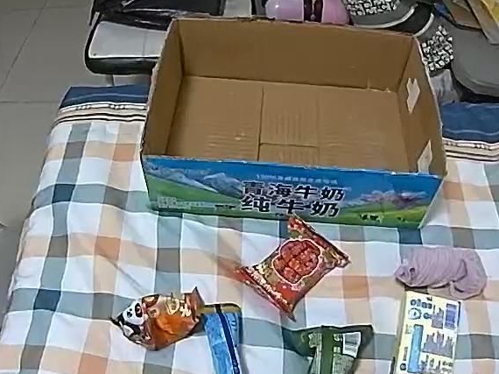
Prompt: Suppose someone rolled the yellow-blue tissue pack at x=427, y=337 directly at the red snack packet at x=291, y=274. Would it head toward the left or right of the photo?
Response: left

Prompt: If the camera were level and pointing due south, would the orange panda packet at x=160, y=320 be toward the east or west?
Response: east

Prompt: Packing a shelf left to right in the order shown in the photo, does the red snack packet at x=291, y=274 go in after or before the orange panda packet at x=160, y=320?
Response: after

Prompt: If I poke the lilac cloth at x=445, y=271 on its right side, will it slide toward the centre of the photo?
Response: yes

